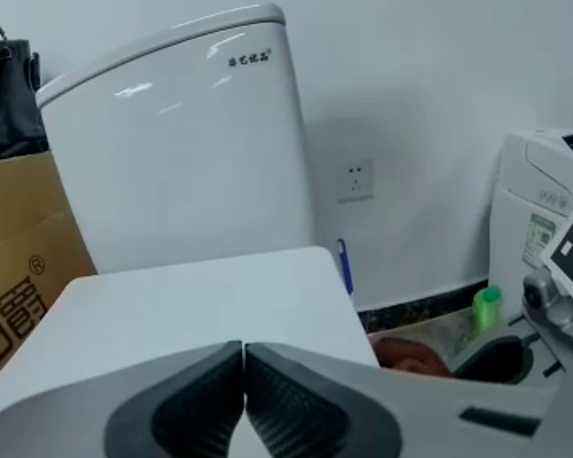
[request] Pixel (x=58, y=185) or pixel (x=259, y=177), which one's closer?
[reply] Out of pixel (x=259, y=177) and pixel (x=58, y=185), closest to the camera is pixel (x=259, y=177).
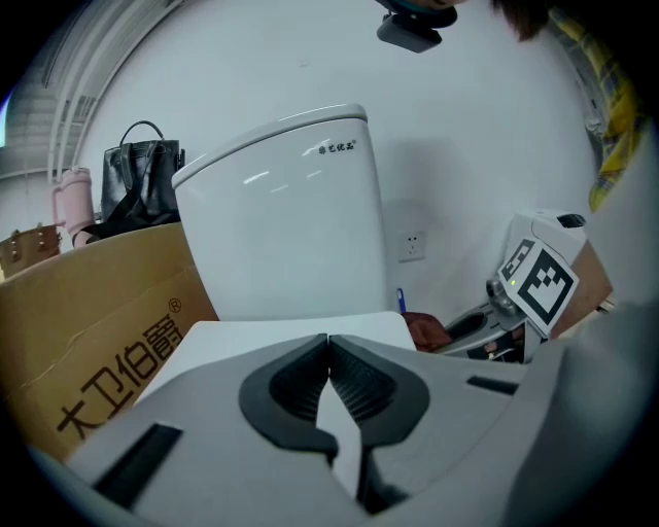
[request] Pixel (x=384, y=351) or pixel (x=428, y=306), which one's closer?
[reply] Out of pixel (x=428, y=306) and pixel (x=384, y=351), closest to the camera is pixel (x=384, y=351).
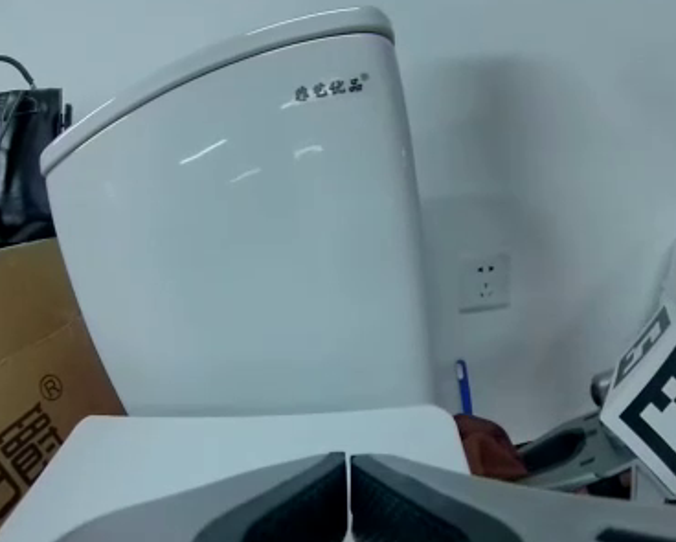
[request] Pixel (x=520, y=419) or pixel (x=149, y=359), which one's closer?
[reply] Out of pixel (x=149, y=359) and pixel (x=520, y=419), closest to the camera is pixel (x=149, y=359).
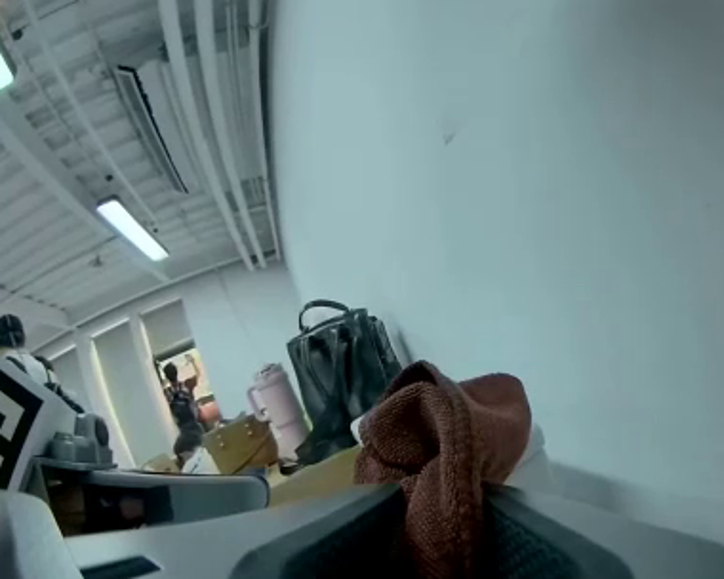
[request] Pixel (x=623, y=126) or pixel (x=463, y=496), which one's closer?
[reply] Out of pixel (x=463, y=496) and pixel (x=623, y=126), closest to the camera is pixel (x=463, y=496).
